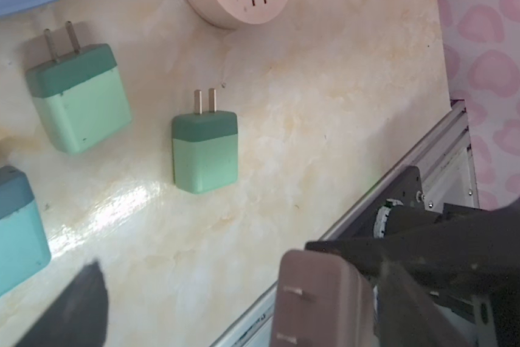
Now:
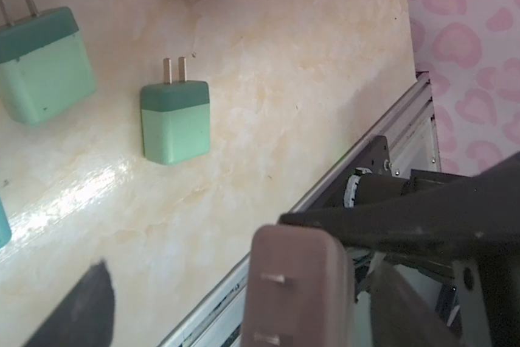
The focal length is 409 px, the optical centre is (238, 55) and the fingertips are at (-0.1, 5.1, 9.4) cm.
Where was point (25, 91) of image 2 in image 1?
[67, 122]
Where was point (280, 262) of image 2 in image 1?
[301, 280]
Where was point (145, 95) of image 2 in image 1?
[176, 125]
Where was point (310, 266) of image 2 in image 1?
[327, 285]
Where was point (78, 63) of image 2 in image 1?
[115, 96]
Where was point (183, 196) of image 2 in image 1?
[211, 223]
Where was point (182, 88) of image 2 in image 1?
[212, 119]
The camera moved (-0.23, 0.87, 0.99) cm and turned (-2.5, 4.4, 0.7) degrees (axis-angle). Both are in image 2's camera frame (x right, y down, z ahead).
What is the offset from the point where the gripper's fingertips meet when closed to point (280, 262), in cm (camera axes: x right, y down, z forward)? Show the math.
Same point in image 1: (301, 280)
Lens distortion: small, but non-square pixels can throw off triangulation
Estimated depth ≈ 12.0 cm
Right of the camera ≈ 1.2 cm
Down from the camera ≈ 5.7 cm
Offset = (right, down, depth) - fingertips = (1.2, 5.7, 12.0) - (-0.1, 5.1, 9.4) = (1.3, 0.6, 2.6) cm
Between the fingers? no
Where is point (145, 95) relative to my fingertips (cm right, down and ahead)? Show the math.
Same point in image 1: (176, 125)
Lens distortion: small, but non-square pixels can throw off triangulation
Estimated depth ≈ 26.1 cm
Right of the camera ≈ -5.9 cm
Down from the camera ≈ 2.4 cm
Offset = (right, down, depth) - fingertips = (-5.9, 2.4, 26.1) - (-0.1, 5.1, 9.4) = (-5.8, -2.7, 16.7) cm
Between the fingers? no
